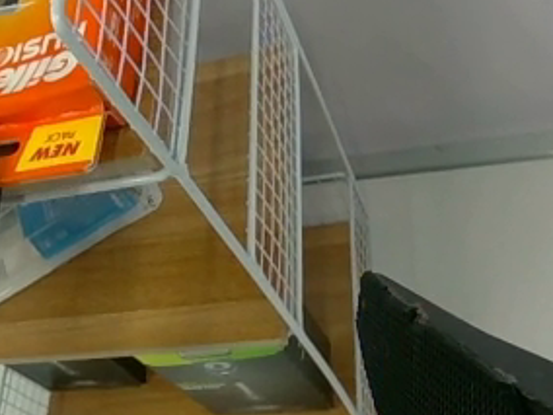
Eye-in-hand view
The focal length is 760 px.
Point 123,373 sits 632 millimetres from the camera.
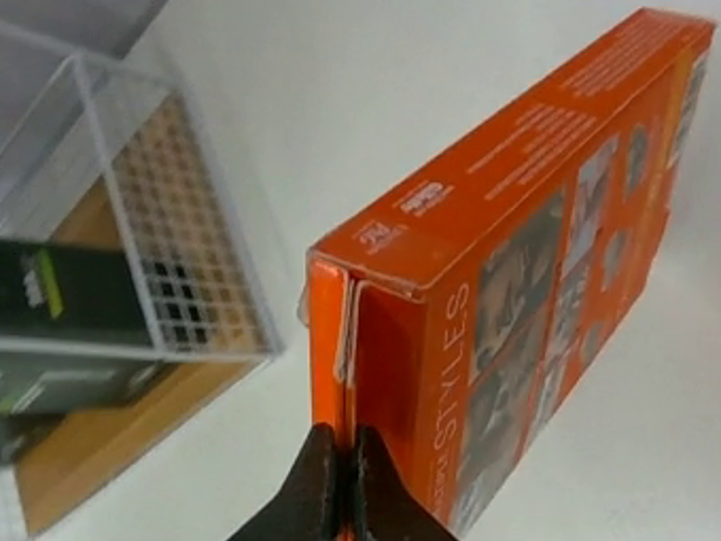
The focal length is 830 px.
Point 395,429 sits 148 millimetres from the camera.
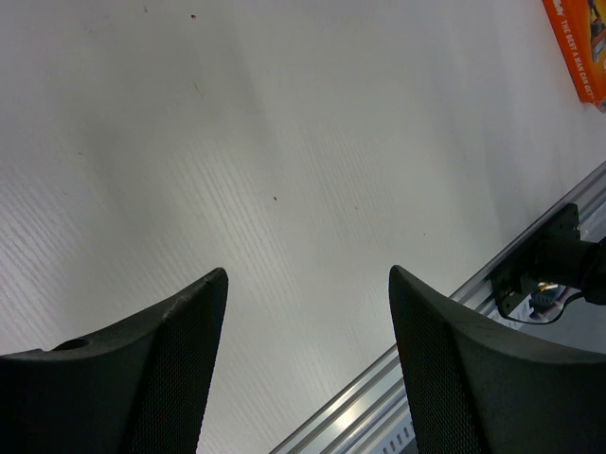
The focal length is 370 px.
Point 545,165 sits 496 millimetres from the camera.
